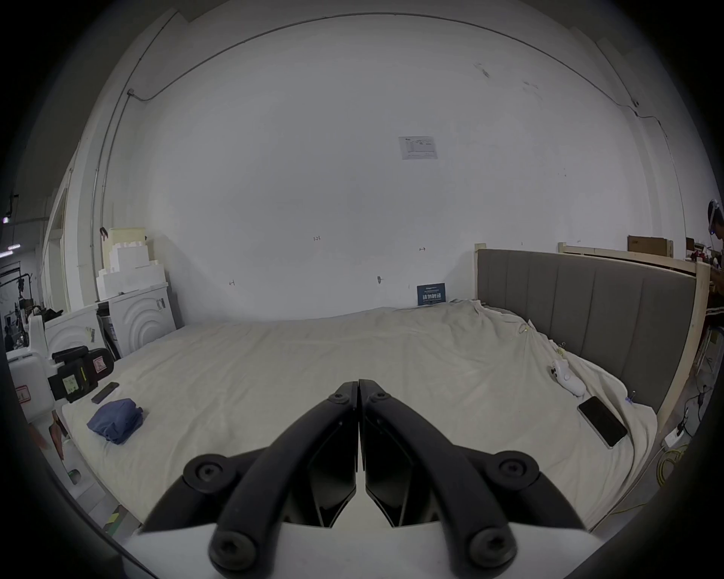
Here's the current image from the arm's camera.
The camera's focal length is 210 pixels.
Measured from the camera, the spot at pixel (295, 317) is 1.306 m away.
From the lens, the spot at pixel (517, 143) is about 1.029 m away.
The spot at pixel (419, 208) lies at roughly 1.171 m from the camera.
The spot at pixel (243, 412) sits 0.434 m from the camera.
